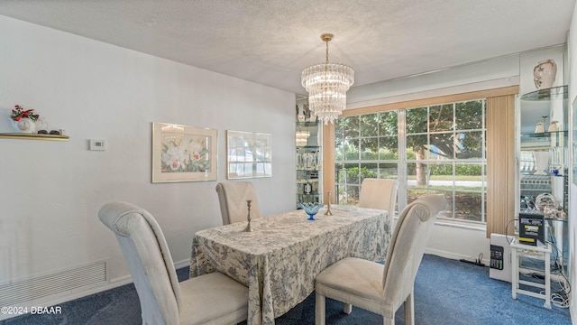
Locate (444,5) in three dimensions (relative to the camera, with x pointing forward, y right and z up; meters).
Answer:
(2.16, 1.18, 1.19)

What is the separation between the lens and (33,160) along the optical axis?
244 cm

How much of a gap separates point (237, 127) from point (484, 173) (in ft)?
10.8

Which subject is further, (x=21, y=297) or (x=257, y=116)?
(x=257, y=116)

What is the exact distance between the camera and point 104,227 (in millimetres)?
2787

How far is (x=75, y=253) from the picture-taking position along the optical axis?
8.68ft

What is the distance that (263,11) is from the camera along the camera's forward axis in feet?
7.27

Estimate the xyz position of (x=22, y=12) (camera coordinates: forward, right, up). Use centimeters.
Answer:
(226, -211, 119)

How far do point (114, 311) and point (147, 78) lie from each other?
89.9 inches

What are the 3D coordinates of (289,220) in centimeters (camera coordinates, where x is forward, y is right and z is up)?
(258, 1, -53)

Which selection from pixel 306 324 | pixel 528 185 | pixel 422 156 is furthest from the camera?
pixel 422 156

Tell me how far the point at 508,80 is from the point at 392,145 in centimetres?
160

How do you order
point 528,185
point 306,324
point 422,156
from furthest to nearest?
point 422,156 > point 528,185 > point 306,324

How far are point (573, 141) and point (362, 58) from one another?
1975mm

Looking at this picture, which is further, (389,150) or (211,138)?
(389,150)

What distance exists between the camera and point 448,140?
393 centimetres

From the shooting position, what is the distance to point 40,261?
247cm

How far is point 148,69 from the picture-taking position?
123 inches

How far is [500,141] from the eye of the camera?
3381 millimetres

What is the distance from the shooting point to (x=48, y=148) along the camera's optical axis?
250 centimetres

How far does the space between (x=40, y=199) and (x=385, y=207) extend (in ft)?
11.1

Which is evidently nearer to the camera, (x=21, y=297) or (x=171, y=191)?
(x=21, y=297)

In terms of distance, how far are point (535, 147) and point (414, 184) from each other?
1587 mm
